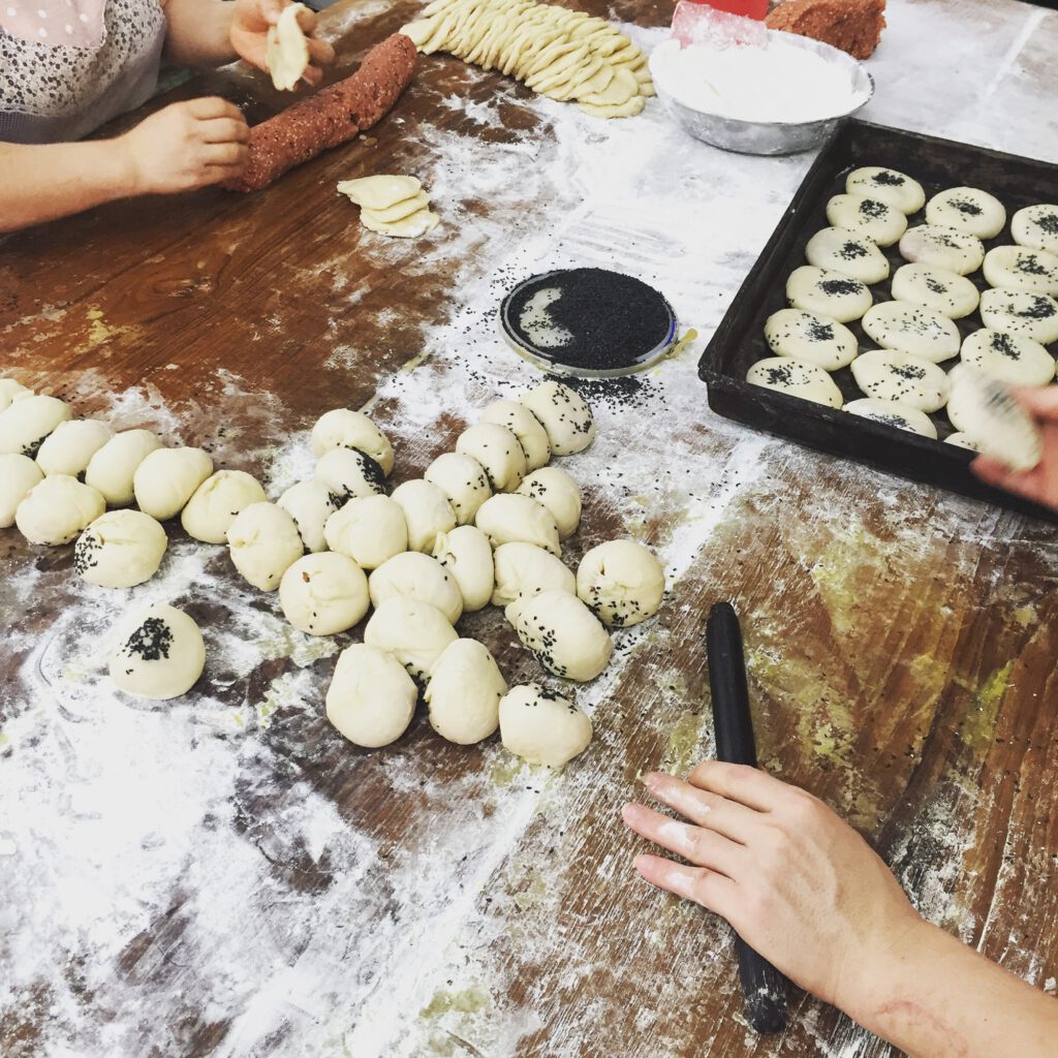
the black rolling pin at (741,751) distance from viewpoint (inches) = 36.3
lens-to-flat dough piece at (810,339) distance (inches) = 46.9
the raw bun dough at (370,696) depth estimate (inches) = 37.1
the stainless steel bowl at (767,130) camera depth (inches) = 54.5
